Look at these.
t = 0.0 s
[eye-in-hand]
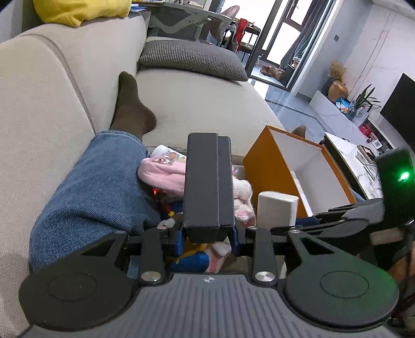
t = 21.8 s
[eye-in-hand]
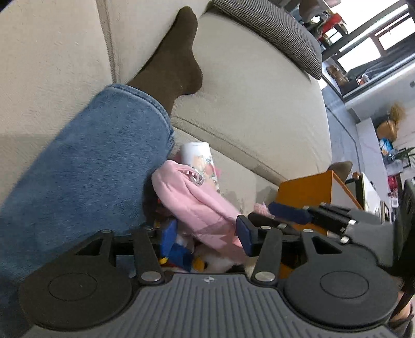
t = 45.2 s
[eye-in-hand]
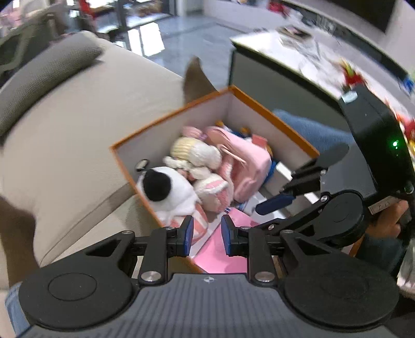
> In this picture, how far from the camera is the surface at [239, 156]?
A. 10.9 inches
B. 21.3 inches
A. 10.9 inches
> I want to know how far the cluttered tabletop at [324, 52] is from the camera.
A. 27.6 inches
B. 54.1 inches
A. 27.6 inches
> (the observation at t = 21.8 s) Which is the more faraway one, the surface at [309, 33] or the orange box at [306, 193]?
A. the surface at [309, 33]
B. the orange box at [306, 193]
A. the surface at [309, 33]
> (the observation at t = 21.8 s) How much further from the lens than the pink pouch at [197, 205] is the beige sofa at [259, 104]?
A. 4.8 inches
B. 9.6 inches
B. 9.6 inches
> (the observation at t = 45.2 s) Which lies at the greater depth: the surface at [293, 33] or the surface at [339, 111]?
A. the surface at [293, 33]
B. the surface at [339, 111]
A. the surface at [293, 33]
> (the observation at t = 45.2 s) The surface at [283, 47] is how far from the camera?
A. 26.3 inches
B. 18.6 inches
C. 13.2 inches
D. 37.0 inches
A. 26.3 inches
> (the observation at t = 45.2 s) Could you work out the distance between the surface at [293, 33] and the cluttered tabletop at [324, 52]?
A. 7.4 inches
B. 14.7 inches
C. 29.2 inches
A. 7.4 inches
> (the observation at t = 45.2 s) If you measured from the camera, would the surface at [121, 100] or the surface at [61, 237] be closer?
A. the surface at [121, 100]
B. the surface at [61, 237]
B. the surface at [61, 237]
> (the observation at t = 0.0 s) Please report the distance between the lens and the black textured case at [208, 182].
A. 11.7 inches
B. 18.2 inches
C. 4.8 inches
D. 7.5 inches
C. 4.8 inches
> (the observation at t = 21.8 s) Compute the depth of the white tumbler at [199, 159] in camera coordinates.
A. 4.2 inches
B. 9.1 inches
B. 9.1 inches
